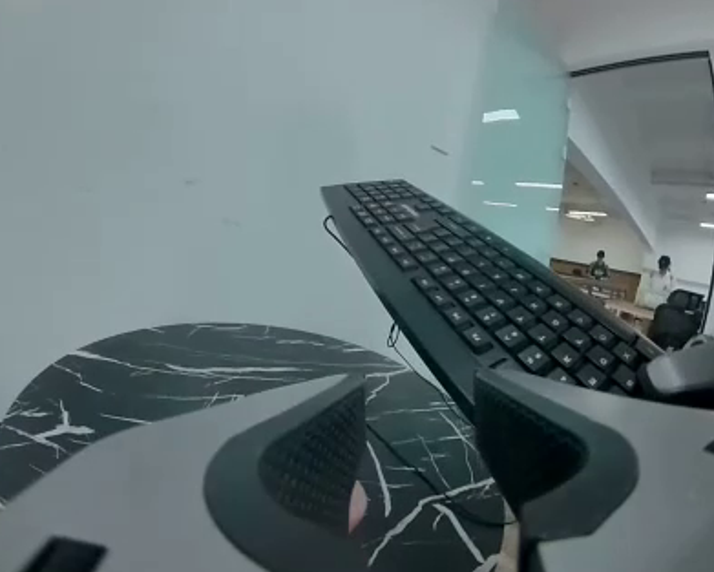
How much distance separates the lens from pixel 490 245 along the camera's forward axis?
24.2 cm

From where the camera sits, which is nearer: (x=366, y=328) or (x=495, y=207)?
(x=366, y=328)

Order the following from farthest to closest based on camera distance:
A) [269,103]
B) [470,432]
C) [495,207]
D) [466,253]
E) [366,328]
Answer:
[495,207]
[366,328]
[269,103]
[470,432]
[466,253]

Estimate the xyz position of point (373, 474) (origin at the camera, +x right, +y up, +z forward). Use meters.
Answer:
(0.014, -0.278, 0.381)

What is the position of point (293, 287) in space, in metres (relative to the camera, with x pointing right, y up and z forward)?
(-0.194, -0.007, 0.856)

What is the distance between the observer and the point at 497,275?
206 millimetres

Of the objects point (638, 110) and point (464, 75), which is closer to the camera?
point (464, 75)

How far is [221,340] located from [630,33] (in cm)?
258.2

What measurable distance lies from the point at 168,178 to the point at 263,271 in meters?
0.355

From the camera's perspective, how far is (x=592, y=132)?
5.913 feet

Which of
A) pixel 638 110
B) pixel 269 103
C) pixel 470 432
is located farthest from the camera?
pixel 638 110

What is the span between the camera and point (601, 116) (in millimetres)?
1750

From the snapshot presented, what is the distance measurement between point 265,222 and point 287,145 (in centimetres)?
22.6

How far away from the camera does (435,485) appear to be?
36.2cm

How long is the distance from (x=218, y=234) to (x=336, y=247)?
0.347m

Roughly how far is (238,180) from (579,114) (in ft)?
9.040

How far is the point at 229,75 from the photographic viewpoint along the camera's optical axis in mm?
607

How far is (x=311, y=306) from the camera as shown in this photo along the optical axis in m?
0.897

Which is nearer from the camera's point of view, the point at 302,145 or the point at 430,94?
the point at 302,145

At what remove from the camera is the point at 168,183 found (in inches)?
25.15

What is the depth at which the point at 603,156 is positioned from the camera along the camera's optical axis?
199.9 centimetres

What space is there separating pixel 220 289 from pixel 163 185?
0.310 meters

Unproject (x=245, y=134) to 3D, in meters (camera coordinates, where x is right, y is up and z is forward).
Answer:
(-0.318, 0.395, 0.678)
